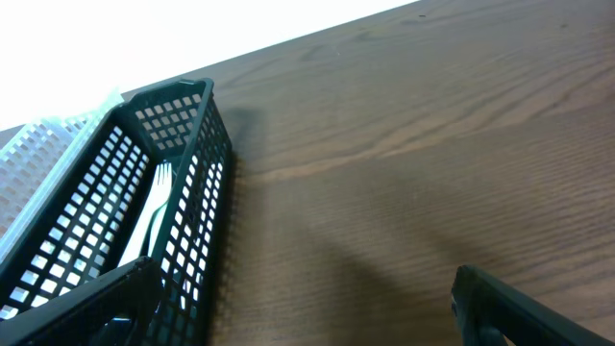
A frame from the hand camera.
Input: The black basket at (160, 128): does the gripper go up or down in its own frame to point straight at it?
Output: In the gripper's own frame, pointing straight at the black basket at (160, 128) requires the gripper to move down.
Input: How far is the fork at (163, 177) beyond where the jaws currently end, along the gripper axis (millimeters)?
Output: Along where the gripper points, the separation between its tips and the fork at (163, 177) is 242 millimeters.
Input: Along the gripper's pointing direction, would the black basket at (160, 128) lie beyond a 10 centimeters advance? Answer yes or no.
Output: yes
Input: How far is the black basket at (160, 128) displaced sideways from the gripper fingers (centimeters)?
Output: The left/right gap between the gripper fingers and the black basket at (160, 128) measures 17.0 centimeters left.
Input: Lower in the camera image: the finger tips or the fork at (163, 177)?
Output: In the camera image, the finger tips appear lower than the fork at (163, 177).
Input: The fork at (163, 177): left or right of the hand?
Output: To grasp the fork at (163, 177), the jaws have to slide left.
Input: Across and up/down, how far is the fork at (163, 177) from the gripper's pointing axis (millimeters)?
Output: The alignment correction needed for the fork at (163, 177) in the end effector's frame is 160 millimeters left and 80 millimeters down.
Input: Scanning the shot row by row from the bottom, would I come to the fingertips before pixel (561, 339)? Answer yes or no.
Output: No.
